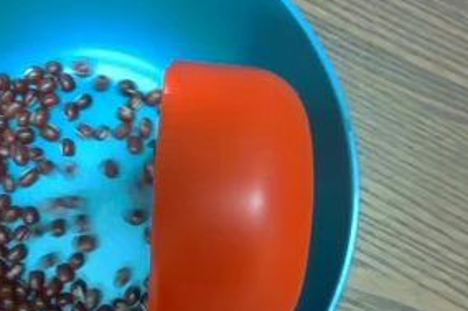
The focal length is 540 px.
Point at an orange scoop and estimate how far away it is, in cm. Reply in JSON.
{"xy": [233, 160], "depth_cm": 8.7}
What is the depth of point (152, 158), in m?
0.208
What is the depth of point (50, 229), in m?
0.207
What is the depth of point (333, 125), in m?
0.147
